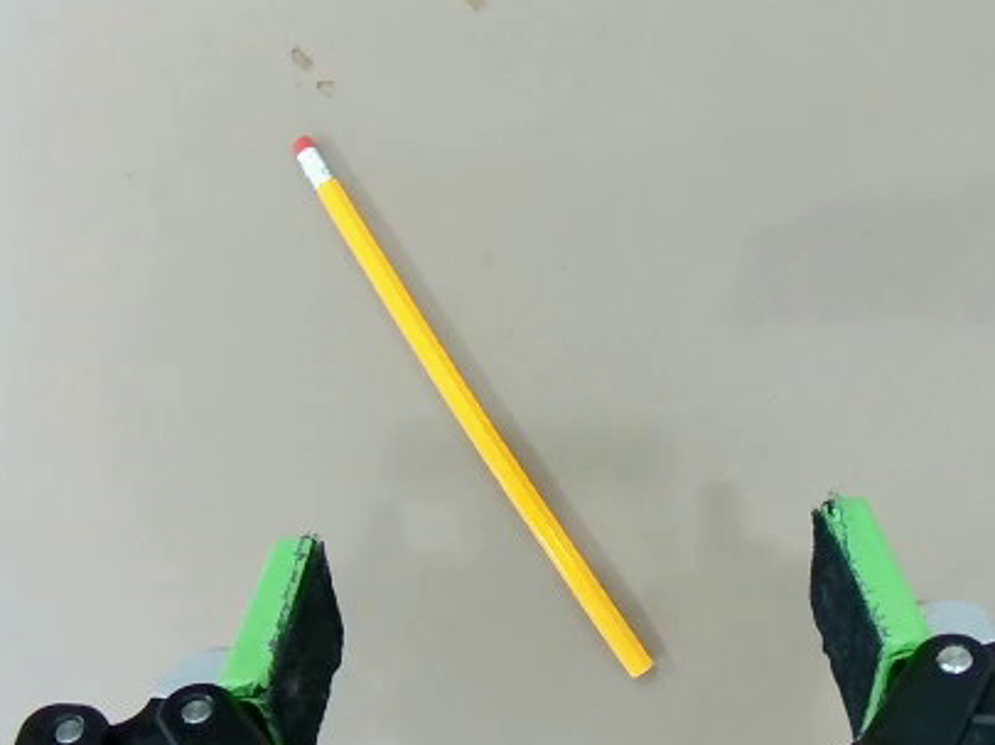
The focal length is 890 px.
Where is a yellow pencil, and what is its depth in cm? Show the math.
Location: (472, 406)
Endpoints: (296, 144), (643, 675)
Span in the image = sqrt((643 - 296)**2 + (675 - 144)**2) = 634 px
Physical span ~ 18.5 cm
Distance = focal length * physical span / span in the image = 890 * 18.5 / 634 = 26.0 cm
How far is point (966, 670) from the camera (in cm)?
9.1
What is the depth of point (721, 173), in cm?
24.7
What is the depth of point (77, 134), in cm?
28.3
